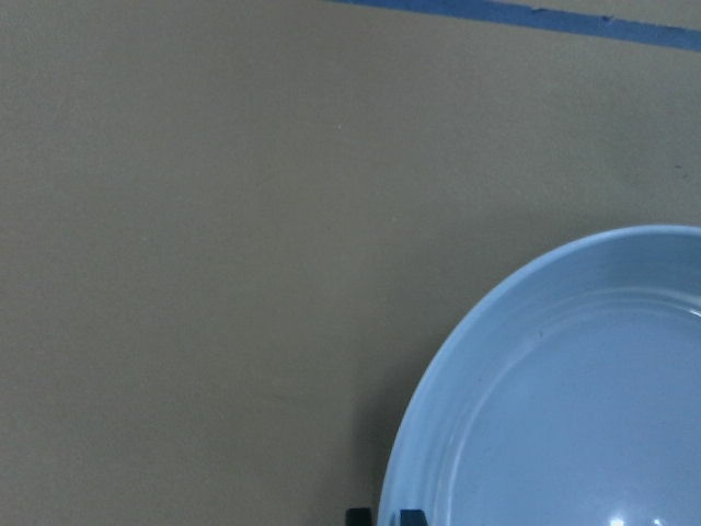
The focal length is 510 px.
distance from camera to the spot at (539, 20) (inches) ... 8.1
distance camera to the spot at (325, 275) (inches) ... 7.0
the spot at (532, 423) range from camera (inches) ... 6.8
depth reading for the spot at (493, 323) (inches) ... 6.7
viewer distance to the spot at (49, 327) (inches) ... 6.4
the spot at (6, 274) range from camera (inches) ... 6.5
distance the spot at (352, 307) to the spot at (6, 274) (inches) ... 4.5
